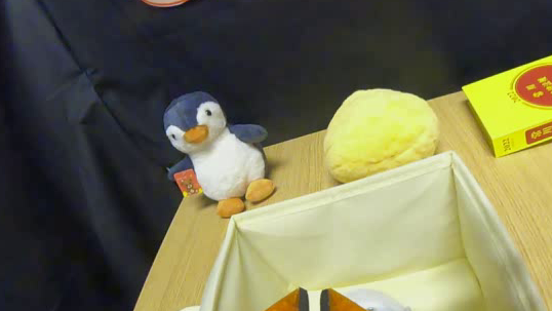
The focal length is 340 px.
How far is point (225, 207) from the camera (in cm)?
56.1
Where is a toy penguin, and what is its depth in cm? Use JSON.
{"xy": [221, 148], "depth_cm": 52.9}
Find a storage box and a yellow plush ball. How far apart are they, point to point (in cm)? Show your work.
Storage box: pixel (398, 232), depth ~ 28.5 cm
Yellow plush ball: pixel (380, 138), depth ~ 40.8 cm
Offset across the image ~ 10.3 cm
Depth offset = 40.8 - 28.5 = 12.3 cm
Straight-line distance = sqrt(offset across the image**2 + depth offset**2) = sqrt(10.3**2 + 12.3**2) = 16.0 cm
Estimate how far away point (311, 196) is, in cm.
28.2
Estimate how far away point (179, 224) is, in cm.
59.4
